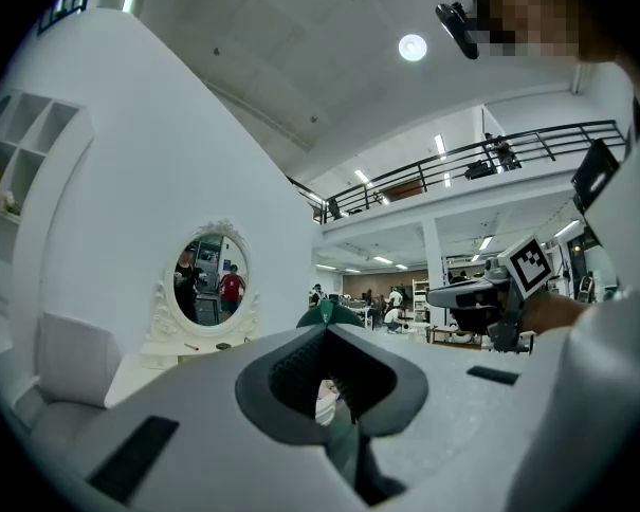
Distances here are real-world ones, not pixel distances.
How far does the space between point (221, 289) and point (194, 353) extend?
417mm

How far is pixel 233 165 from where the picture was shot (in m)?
1.00

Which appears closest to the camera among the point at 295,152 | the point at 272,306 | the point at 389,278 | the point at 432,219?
the point at 272,306

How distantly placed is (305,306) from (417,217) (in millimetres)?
2402

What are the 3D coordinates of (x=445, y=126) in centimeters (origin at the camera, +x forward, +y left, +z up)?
(300.2, -362.2, 369.5)

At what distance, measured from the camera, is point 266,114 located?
141.76 inches

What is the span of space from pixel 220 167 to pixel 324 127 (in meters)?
4.46

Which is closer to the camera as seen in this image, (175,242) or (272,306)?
(175,242)

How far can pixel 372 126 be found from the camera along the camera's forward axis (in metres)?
3.34

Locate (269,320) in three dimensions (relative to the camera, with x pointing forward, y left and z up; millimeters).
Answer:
(1125, 378, -480)

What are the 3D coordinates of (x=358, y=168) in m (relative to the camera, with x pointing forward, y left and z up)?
(5.052, -1.333, 3.063)

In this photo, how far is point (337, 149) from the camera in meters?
4.13

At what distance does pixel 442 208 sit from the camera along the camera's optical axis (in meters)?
2.18

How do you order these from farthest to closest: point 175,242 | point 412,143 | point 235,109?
point 412,143 → point 235,109 → point 175,242

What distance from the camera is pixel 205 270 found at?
0.86 meters

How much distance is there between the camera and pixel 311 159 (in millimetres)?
4781

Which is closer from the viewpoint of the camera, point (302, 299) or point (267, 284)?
point (267, 284)

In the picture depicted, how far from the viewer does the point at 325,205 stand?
165.69 inches

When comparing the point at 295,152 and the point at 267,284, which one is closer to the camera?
the point at 267,284

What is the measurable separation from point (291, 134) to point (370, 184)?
121.07 inches

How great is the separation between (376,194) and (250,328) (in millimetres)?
3551

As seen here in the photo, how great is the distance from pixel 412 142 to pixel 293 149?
3894mm

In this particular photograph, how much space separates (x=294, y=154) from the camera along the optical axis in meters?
5.03
